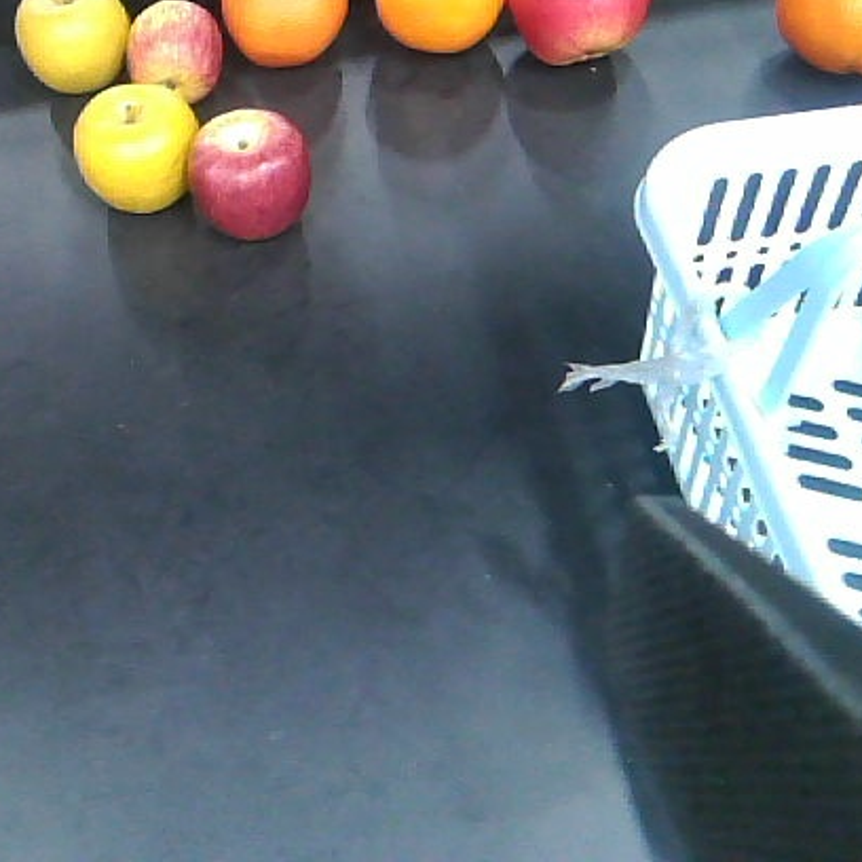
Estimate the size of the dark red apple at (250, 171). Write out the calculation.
Physical size ≈ 7.8 cm
Endpoints: (250, 108), (250, 239)
Apparent size = 239 - 108 = 131 px
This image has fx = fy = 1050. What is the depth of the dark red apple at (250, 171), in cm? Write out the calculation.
Depth = focal length · physical size / apparent size = 1050 · 7.8 / 131 = 62.5 cm
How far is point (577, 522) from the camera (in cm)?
51.4
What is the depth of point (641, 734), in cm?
11.1
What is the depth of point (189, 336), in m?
0.608
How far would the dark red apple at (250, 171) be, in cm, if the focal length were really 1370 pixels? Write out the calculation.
Depth = focal length · physical size / apparent size = 1370 · 7.8 / 131 = 81.6 cm
